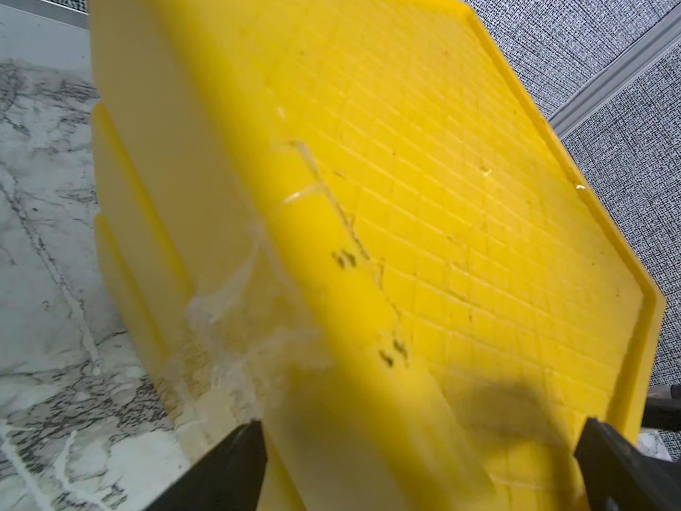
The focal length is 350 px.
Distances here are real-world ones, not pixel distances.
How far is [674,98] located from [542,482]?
0.729 metres

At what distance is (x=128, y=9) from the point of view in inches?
3.88

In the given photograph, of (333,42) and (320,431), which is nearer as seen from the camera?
(320,431)

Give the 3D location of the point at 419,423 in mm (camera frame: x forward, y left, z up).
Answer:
(62, -14, -28)

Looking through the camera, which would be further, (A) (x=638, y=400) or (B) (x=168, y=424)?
(B) (x=168, y=424)

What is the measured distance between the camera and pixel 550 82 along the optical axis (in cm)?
56.8

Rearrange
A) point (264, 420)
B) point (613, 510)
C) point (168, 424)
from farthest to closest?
1. point (168, 424)
2. point (264, 420)
3. point (613, 510)

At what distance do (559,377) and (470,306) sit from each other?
0.133ft

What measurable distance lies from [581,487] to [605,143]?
0.725m

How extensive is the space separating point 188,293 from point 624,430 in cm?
15.0

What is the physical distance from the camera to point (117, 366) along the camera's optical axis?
0.823ft

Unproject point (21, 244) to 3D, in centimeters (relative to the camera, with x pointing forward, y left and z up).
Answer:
(26.0, 18.7, 0.7)

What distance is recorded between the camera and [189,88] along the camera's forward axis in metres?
0.085

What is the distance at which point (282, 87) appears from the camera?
95 millimetres

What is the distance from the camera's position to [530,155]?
0.158 meters

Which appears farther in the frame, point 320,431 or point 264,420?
point 264,420

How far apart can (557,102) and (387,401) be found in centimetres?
76.9

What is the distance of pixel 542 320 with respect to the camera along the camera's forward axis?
110 millimetres

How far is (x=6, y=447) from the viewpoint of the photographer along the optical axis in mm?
220

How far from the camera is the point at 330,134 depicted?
9.5cm

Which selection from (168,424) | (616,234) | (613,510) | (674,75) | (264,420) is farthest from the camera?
(674,75)

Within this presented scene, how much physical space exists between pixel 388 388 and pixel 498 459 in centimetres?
3.9

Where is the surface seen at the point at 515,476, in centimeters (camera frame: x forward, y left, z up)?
(7.9, -4.2, -5.0)
